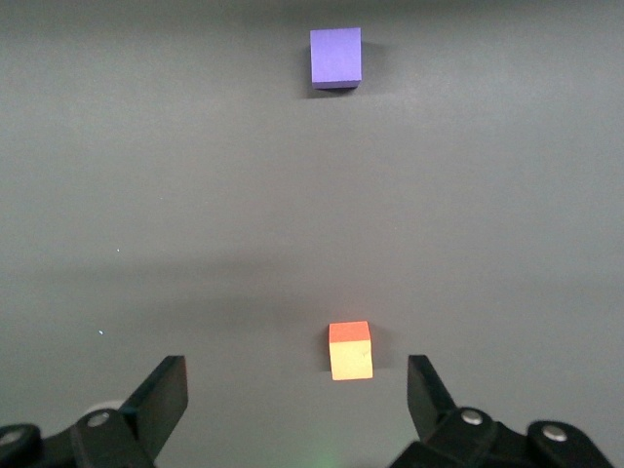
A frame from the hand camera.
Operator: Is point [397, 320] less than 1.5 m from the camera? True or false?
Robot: true
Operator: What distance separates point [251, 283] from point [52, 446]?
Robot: about 0.491 m
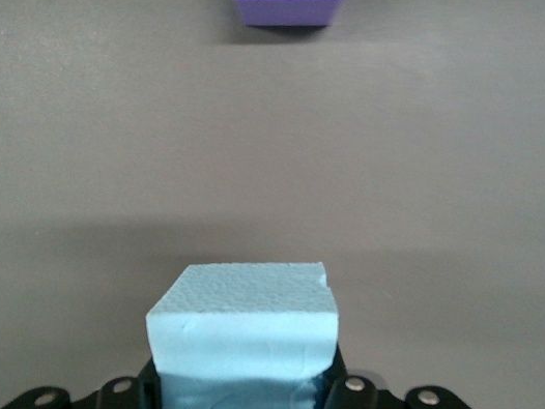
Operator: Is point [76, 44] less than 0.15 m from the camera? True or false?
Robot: false
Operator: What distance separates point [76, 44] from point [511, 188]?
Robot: about 0.340 m
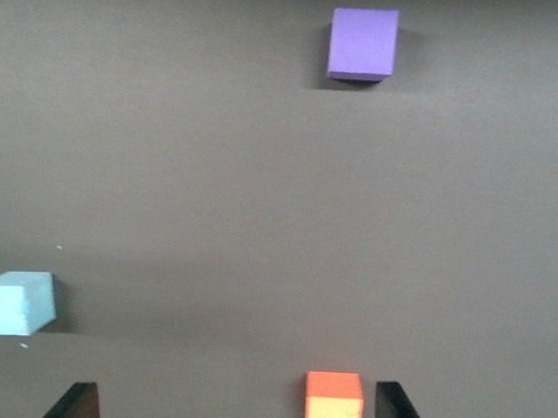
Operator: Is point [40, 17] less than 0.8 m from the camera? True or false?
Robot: true
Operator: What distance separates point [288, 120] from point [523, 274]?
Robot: about 0.326 m
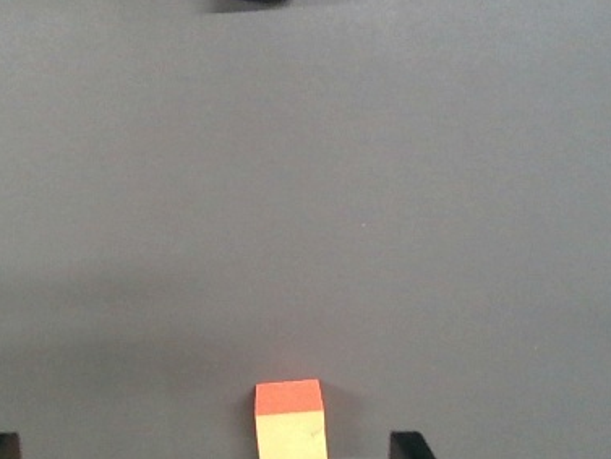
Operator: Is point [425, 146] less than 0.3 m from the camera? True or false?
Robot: false
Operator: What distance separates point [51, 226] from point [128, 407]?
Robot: about 0.194 m
